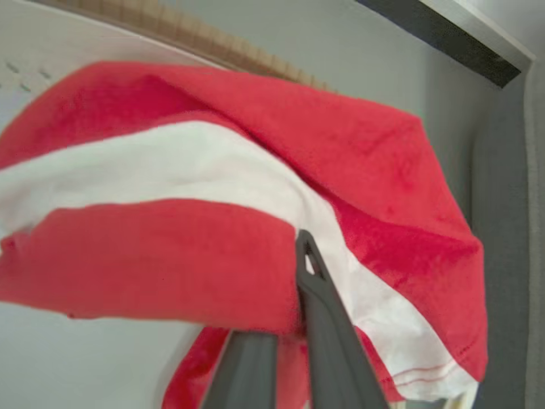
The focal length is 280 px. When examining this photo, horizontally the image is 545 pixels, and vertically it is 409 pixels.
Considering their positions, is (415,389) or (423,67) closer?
(415,389)

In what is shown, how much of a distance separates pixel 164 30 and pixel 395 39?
1.352ft

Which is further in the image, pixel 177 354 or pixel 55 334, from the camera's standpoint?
pixel 177 354

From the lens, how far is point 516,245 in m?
0.270

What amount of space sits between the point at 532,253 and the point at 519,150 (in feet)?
0.362

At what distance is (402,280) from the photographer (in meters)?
0.139

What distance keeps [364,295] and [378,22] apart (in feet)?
1.383

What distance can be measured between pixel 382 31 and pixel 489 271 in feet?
1.171

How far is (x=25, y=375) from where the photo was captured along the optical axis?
145 mm

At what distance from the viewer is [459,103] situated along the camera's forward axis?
444mm

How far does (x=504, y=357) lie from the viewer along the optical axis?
0.263m

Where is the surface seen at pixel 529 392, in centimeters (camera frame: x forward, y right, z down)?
(23.5, 24.8, 18.2)

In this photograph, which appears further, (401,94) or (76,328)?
(401,94)

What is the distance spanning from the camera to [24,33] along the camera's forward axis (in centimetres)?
12.0

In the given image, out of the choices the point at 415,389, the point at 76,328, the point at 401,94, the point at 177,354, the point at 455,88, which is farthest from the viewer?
the point at 455,88

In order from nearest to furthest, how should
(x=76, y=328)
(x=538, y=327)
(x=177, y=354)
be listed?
1. (x=76, y=328)
2. (x=177, y=354)
3. (x=538, y=327)

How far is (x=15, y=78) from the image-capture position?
14.4 cm

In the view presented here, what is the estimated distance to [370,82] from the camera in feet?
1.253

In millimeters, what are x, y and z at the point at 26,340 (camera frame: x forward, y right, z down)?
(146, -133, 73)

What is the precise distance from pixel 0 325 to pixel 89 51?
14.6cm

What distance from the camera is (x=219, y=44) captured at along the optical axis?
12.7 centimetres

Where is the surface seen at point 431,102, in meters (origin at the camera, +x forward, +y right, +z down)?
(0.425, 0.250, -0.160)

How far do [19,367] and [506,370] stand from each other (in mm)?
405
